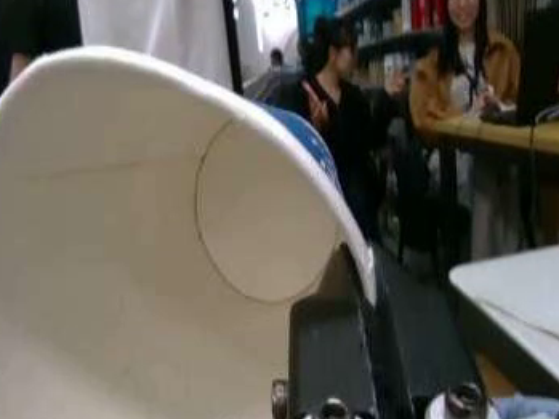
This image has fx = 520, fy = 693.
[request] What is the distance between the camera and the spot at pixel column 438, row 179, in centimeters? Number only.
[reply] 206.8
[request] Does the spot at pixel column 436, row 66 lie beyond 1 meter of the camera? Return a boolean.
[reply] True
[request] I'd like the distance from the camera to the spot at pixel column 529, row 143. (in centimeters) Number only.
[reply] 140.9
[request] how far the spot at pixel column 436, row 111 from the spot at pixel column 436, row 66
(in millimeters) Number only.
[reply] 167
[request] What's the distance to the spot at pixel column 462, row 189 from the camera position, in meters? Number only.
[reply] 1.977
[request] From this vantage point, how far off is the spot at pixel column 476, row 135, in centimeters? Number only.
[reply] 169.7
